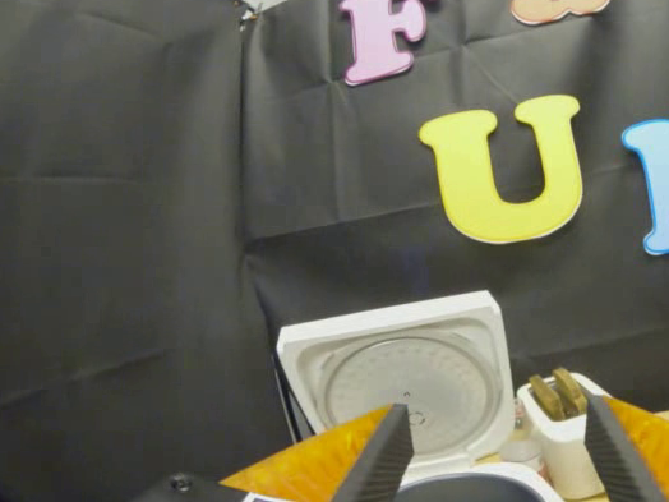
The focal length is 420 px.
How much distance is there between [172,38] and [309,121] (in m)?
0.493

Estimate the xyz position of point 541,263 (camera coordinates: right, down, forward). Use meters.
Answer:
(0.420, 0.035, 0.754)

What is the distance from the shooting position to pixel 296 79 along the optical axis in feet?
3.425

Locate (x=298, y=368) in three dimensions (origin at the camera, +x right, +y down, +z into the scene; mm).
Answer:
(-49, 148, 448)

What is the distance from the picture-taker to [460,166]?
827 millimetres

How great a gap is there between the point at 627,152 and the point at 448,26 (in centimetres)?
57.0

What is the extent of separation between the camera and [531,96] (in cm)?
75.1

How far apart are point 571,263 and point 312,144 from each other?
0.698 m

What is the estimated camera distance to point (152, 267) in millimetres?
858

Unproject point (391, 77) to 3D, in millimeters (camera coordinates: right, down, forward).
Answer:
(113, -481, 918)

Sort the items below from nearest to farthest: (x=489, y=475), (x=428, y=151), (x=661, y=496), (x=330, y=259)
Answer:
(x=661, y=496) → (x=489, y=475) → (x=428, y=151) → (x=330, y=259)

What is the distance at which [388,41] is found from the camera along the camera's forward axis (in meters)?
0.925

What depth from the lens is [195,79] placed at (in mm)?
992

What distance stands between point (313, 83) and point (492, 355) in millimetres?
902

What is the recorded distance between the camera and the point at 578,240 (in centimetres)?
71.3

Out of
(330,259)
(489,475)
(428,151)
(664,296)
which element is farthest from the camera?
(330,259)

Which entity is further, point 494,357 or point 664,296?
point 664,296

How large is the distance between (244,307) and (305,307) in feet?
0.538

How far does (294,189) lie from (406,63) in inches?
17.82

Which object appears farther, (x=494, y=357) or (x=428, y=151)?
(x=428, y=151)

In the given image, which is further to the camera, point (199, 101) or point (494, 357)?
point (199, 101)

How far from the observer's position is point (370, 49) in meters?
0.948

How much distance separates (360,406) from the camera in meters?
0.472
